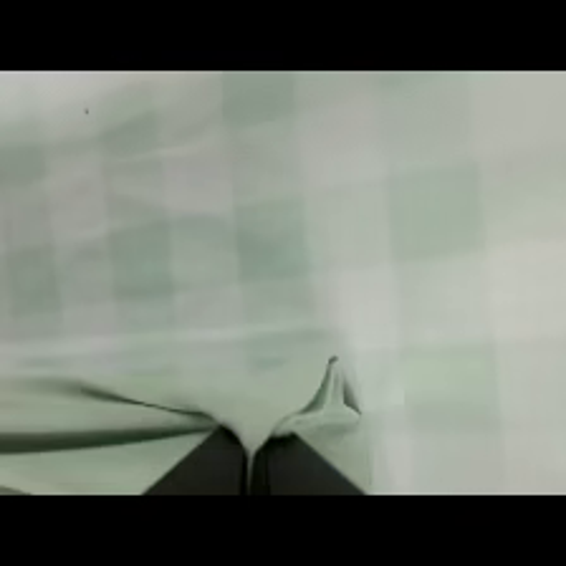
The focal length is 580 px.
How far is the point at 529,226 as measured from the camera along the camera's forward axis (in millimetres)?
243

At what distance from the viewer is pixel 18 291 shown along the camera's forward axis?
0.35 meters

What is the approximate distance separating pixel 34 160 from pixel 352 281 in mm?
203

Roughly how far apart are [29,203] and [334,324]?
0.652ft

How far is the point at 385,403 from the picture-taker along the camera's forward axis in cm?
27.3

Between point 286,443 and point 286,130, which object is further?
point 286,130

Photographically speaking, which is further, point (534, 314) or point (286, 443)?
point (534, 314)

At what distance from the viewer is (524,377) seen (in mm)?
249

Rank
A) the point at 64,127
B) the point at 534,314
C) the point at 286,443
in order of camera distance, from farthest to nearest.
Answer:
the point at 64,127, the point at 534,314, the point at 286,443

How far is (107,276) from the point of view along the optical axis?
32.6 centimetres

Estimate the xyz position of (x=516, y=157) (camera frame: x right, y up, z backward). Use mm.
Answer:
(114, 66, -245)

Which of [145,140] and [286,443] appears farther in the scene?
[145,140]

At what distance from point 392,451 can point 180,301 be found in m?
0.13

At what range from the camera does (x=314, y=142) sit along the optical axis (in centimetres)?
28.0

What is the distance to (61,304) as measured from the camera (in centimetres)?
34.0

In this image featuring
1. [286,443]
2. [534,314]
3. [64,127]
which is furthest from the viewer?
[64,127]

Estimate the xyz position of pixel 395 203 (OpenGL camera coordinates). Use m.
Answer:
(0.069, 0.051, -0.265)

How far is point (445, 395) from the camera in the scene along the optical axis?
262 millimetres

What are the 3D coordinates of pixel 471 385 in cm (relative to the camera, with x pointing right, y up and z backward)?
(10.0, -3.1, -25.6)

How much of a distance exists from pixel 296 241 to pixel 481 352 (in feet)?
0.32

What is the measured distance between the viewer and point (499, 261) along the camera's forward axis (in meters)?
0.25

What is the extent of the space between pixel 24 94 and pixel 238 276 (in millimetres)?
177

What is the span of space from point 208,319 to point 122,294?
0.180 feet
